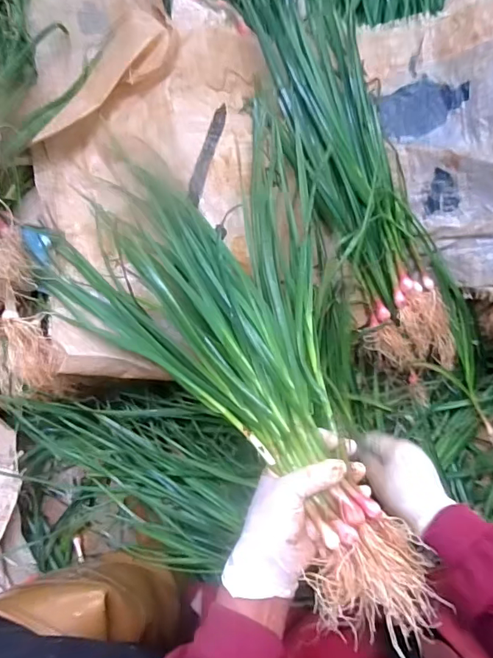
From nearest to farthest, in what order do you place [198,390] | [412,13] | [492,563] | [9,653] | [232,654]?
[9,653] < [232,654] < [492,563] < [198,390] < [412,13]

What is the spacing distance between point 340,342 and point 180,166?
1.004 feet

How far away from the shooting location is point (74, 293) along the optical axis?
569mm

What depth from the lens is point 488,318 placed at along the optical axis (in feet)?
2.124

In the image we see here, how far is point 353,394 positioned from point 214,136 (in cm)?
38.4

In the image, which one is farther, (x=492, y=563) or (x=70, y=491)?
(x=70, y=491)

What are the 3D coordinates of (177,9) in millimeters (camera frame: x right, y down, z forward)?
(-99, -453, 636)

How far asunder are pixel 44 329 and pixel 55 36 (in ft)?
1.326

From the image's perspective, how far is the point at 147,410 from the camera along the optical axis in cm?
64.9

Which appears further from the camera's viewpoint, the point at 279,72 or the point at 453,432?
the point at 453,432

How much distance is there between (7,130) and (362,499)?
562mm

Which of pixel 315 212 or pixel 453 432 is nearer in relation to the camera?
pixel 315 212

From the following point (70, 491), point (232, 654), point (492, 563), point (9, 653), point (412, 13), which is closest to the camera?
point (9, 653)

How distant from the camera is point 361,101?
0.594m

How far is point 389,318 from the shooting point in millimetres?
626

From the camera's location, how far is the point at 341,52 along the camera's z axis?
60.3cm

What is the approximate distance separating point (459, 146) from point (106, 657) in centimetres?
65.2

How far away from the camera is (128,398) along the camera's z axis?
66.7 centimetres

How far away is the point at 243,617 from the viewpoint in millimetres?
352

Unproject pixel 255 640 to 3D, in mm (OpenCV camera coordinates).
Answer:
(7, 235, 346)

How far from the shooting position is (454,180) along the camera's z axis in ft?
1.922

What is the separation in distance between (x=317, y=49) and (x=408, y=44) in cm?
12.6

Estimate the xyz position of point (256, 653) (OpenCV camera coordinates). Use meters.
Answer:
(0.008, 0.242, 0.343)
